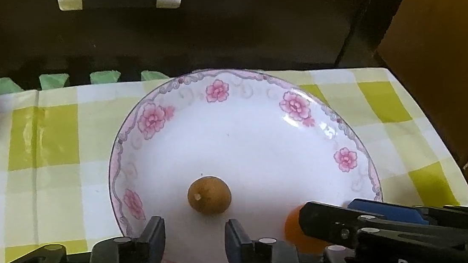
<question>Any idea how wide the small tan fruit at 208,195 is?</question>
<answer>2.7 cm</answer>
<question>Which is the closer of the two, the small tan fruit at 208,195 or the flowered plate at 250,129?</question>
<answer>The small tan fruit</answer>
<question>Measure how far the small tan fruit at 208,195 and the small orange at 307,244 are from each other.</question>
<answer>6.8 cm</answer>
